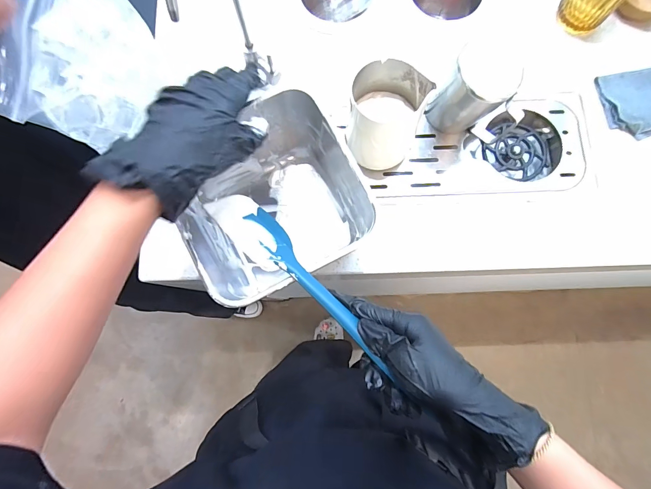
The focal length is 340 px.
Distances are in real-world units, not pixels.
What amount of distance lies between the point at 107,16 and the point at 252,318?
98.1 cm

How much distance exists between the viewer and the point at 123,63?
1.068ft

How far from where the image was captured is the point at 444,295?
1184mm

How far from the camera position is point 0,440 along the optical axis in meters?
0.202

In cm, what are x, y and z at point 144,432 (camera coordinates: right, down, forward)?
(-59.8, 61.9, 112.0)

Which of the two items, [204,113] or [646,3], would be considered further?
[646,3]

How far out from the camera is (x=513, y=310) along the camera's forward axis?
1.165 m

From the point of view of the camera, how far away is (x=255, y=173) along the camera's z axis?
0.462m

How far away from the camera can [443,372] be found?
239 mm

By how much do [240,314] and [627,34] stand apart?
113.2 cm

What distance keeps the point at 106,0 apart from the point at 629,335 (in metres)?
1.516

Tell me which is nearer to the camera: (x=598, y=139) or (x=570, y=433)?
(x=598, y=139)

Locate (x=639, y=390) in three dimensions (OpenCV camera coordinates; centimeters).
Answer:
(97.7, 45.3, 105.3)

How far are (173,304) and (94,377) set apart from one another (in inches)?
28.49

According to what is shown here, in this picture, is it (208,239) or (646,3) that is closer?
(208,239)

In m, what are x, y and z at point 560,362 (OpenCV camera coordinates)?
(0.724, 0.363, 1.046)

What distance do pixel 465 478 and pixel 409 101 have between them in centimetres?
42.5

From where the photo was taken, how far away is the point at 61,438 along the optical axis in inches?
41.57

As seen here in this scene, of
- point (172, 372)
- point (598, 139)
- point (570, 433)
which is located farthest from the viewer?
point (172, 372)

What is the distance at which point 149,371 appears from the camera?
3.718 feet

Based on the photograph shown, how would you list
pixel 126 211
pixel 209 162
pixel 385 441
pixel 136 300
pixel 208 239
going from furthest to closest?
pixel 136 300 → pixel 208 239 → pixel 385 441 → pixel 209 162 → pixel 126 211

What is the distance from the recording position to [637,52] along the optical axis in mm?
489

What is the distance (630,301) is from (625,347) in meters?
0.151
